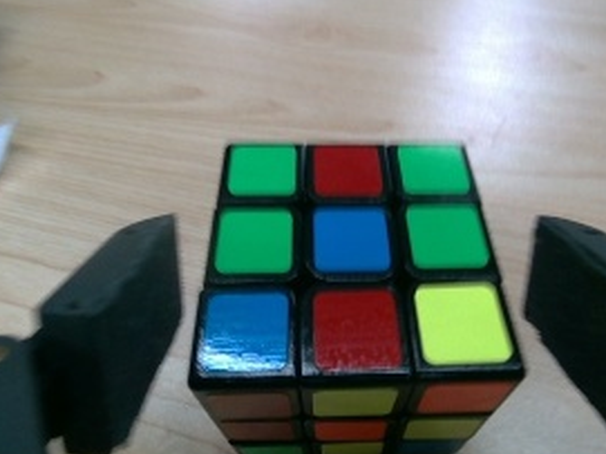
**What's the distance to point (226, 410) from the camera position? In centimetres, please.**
About 7.8 centimetres.

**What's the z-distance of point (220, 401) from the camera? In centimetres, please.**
About 7.4 centimetres.

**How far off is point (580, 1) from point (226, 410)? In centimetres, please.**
About 28.3 centimetres.

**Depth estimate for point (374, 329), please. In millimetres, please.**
About 72 millimetres.

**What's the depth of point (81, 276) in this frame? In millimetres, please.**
About 71 millimetres.

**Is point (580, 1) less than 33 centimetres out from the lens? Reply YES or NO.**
YES.

